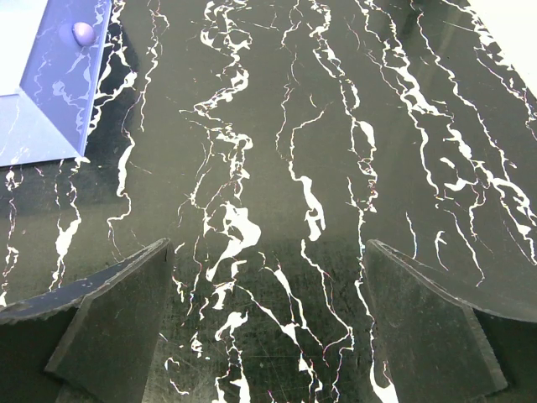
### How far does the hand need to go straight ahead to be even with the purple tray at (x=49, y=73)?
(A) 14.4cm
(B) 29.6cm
A

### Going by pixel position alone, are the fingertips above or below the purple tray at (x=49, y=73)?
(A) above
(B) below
B

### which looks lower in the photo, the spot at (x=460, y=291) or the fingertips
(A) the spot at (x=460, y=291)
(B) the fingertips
A

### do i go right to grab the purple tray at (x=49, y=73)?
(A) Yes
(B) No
B

